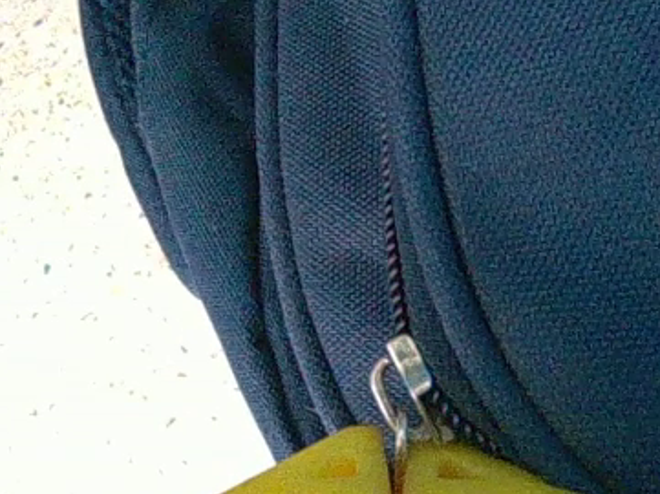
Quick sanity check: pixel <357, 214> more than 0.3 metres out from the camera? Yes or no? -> No
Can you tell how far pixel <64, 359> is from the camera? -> About 0.245 metres
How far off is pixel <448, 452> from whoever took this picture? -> About 0.083 metres
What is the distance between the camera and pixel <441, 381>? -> About 0.094 metres
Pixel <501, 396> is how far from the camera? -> About 0.089 metres
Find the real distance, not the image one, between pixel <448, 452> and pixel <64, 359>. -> About 0.191 metres
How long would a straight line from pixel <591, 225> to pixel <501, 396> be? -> About 0.024 metres
